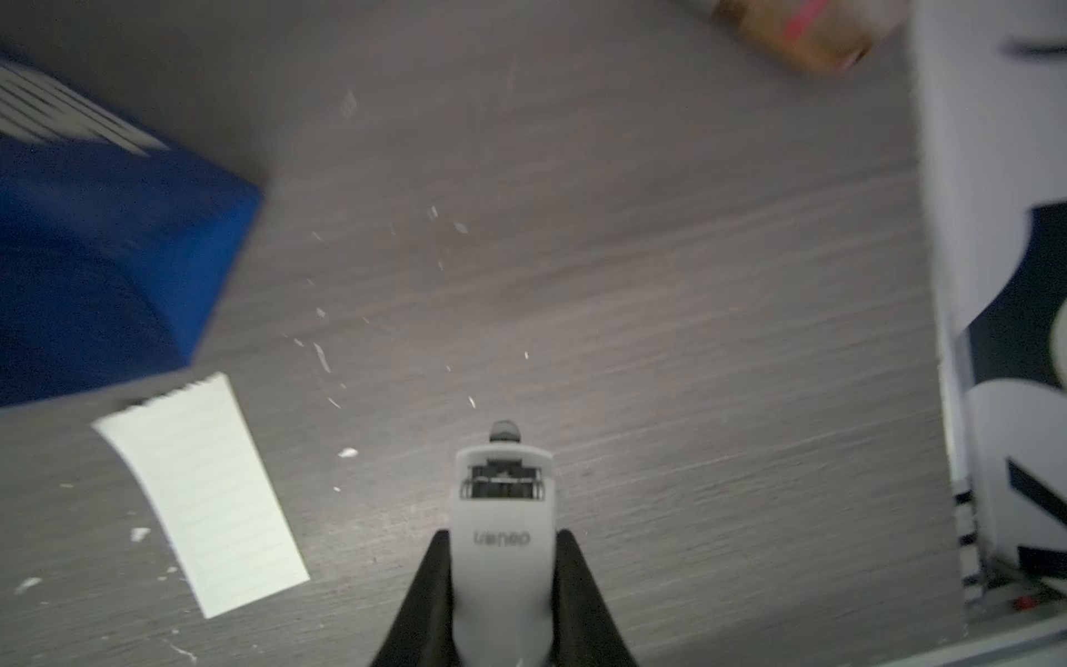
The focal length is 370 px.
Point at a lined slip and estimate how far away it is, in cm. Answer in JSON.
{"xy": [179, 438], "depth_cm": 22.2}
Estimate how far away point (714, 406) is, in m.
0.230
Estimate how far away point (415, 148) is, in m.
0.211
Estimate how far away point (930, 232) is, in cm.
22.3
